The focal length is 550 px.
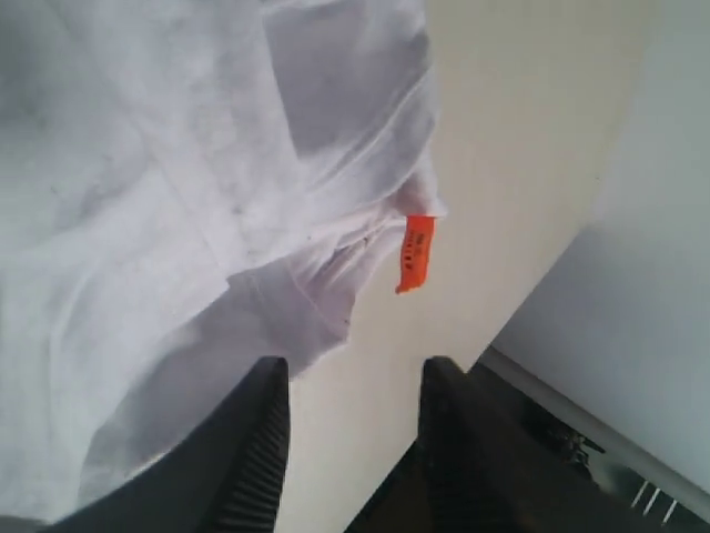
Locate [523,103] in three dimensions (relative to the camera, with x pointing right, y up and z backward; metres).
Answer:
(0.110, 0.091, -0.354)

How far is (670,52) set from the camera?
0.518 meters

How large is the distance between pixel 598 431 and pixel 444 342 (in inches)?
26.16

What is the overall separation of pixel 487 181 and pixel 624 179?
1.210 feet

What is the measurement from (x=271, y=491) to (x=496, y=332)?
595mm

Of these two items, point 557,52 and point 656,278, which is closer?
point 557,52

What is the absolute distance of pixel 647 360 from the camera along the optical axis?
2.794 ft

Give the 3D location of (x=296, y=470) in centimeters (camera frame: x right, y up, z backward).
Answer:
(-3.9, -15.5, -37.9)

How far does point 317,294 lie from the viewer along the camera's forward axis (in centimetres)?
24.5

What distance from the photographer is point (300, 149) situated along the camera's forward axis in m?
0.151

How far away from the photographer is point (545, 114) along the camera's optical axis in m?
0.396

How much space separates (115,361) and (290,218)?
6.8cm

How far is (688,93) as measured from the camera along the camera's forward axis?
53.4 cm

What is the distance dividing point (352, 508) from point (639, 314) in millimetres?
501

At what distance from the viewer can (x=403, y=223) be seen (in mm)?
280

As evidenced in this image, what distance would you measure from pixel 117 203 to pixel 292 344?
99 mm

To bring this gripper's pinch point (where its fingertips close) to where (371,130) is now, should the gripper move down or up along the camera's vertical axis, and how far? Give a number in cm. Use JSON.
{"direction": "up", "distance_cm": 6.5}

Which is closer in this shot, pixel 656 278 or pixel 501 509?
pixel 501 509

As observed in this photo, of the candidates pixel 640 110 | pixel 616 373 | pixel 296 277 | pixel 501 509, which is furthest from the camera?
pixel 616 373

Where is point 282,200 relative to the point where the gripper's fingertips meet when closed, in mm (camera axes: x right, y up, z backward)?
(-20, 45, -38)

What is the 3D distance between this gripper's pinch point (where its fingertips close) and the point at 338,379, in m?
0.238

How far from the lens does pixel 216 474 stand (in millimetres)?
73

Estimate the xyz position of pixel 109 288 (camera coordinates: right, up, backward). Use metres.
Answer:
(-0.065, -0.011, -0.146)

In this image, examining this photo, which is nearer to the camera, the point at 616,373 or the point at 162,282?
the point at 162,282

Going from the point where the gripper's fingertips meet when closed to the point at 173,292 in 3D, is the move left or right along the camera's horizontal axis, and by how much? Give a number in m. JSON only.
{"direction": "left", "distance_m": 0.053}

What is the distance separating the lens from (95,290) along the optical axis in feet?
0.472

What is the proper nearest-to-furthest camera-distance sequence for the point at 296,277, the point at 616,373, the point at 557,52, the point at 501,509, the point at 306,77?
the point at 501,509 → the point at 306,77 → the point at 296,277 → the point at 557,52 → the point at 616,373
